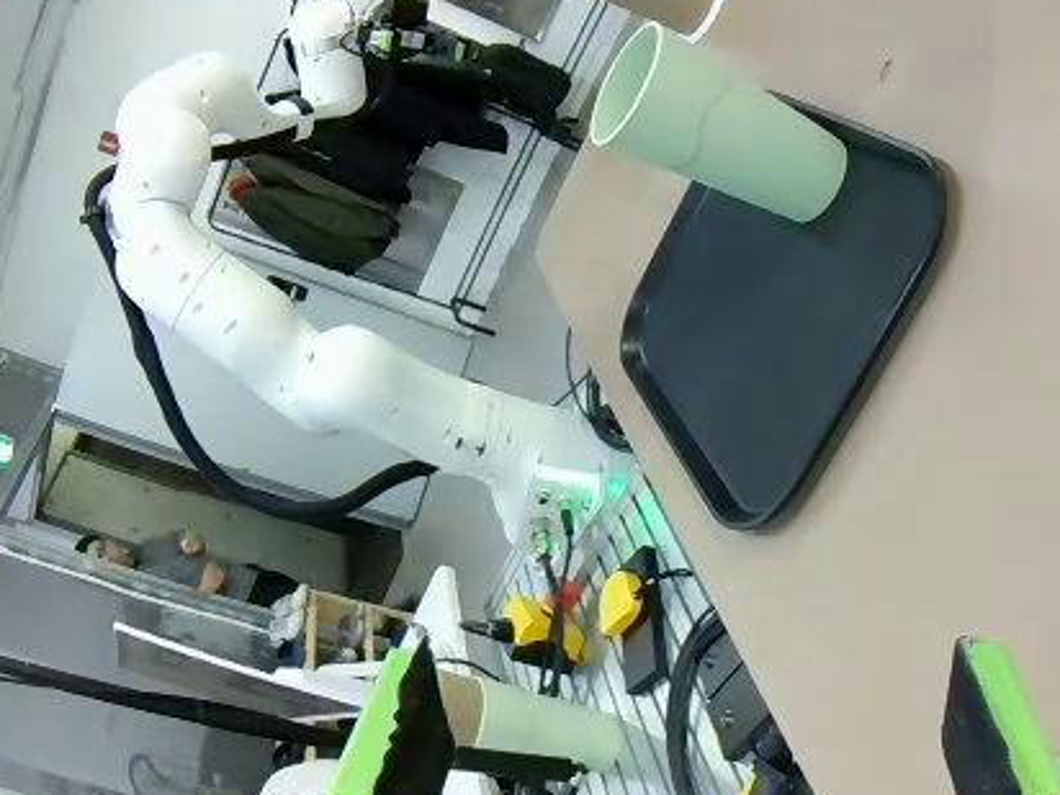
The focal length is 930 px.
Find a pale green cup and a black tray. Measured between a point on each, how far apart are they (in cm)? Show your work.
Pale green cup: pixel (677, 106), depth ≈ 54.2 cm
Black tray: pixel (762, 320), depth ≈ 64.9 cm
Difference across the image ≈ 13.4 cm
Depth difference = 64.9 - 54.2 = 10.7 cm
Total distance = sqrt(difference across the image^2 + depth difference^2) = sqrt(13.4^2 + 10.7^2) = 17.1 cm
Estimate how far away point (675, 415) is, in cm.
71.3
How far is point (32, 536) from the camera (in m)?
3.534
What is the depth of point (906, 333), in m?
0.512
